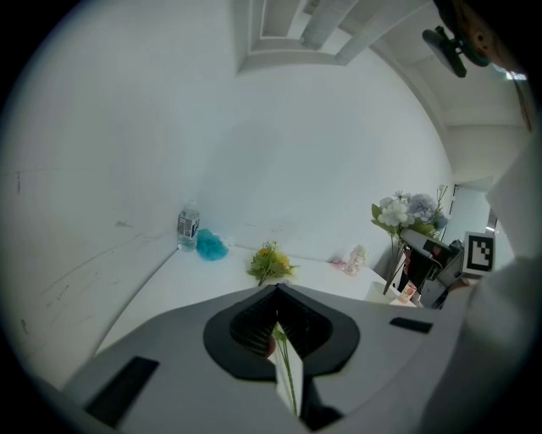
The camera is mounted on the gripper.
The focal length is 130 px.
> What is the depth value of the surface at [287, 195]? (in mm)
594 millimetres
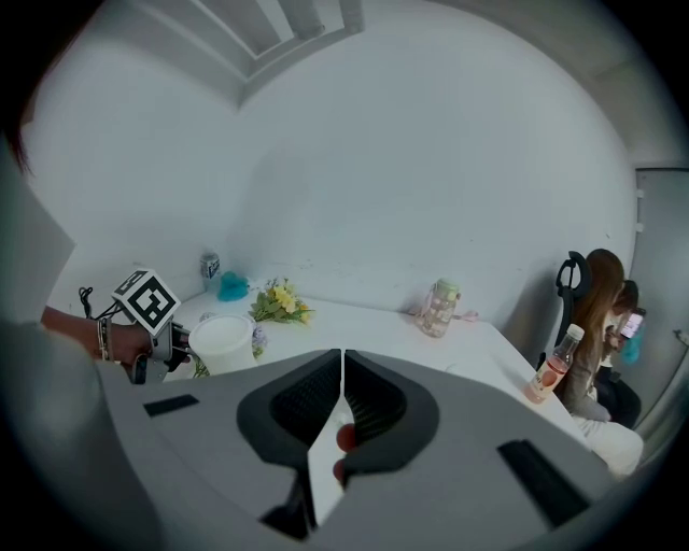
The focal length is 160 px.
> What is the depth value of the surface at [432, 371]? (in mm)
73 millimetres
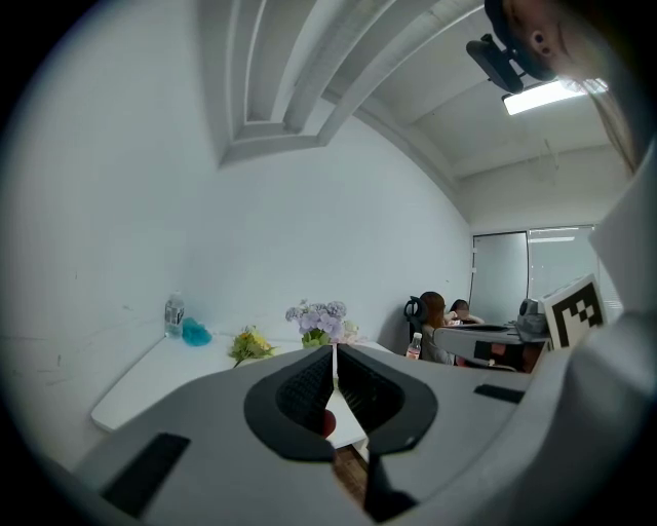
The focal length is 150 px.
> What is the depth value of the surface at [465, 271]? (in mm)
1923 millimetres
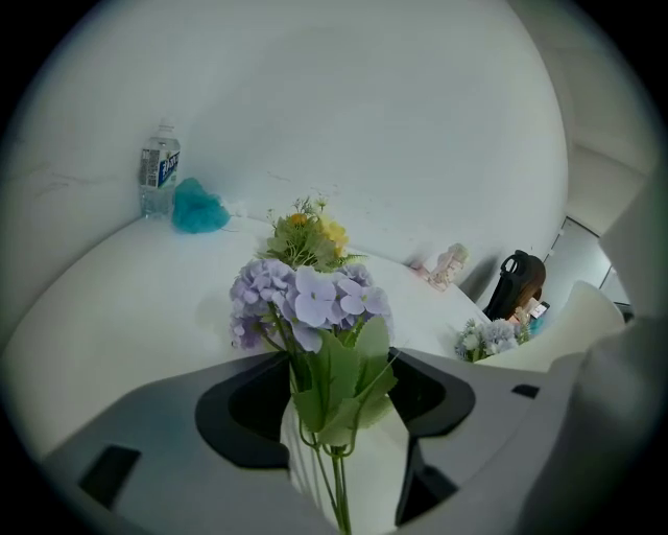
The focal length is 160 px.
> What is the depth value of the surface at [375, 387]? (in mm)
86 millimetres
